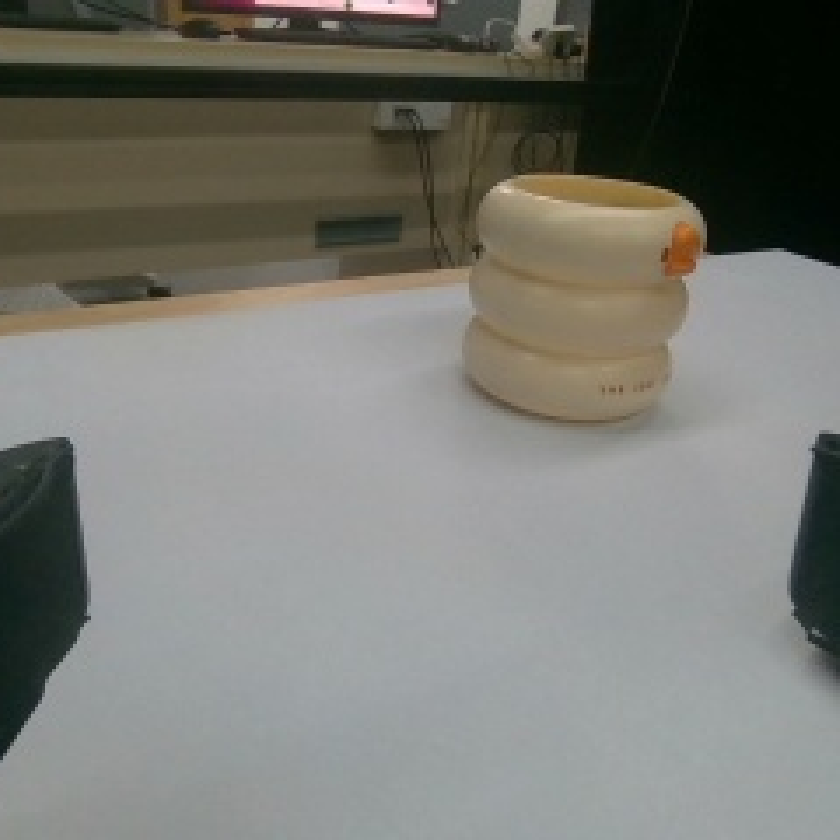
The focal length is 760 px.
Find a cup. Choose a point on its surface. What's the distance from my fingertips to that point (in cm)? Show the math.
Where the fingertips would meet: pixel (423, 470), depth ≈ 11.4 cm
Cup: pixel (589, 239), depth ≈ 31.5 cm
Forward = object depth - fingertip depth = 31.5 - 11.4 = 20.1 cm
Right of the fingertips ≈ 8.6 cm
Down from the fingertips ≈ -8.2 cm
Straight-line distance = sqrt(forward^2 + right^2 + down^2) = sqrt(20.1^2 + 8.6^2 + (-8.2)^2) = 23.3 cm
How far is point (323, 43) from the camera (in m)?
1.599
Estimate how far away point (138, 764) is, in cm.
18.3
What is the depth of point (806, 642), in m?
0.234
